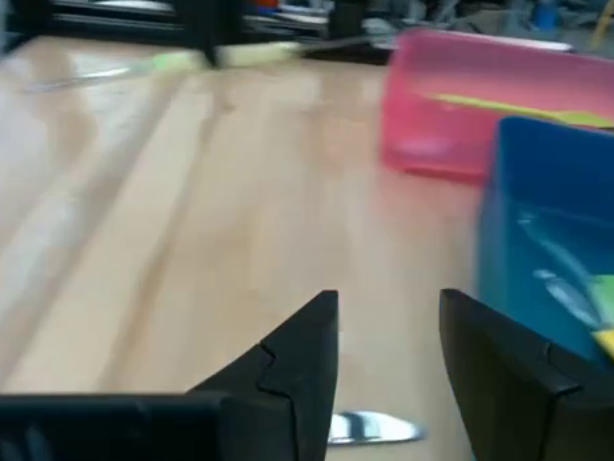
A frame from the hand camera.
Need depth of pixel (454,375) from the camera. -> Approx. 0.091 metres.
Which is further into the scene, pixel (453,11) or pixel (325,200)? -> Pixel (453,11).
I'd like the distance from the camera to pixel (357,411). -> Approx. 0.194 metres.
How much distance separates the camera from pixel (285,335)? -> Approx. 0.079 metres.
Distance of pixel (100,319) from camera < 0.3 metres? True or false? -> True.
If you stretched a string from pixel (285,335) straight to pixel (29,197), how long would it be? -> Approx. 0.283 metres.
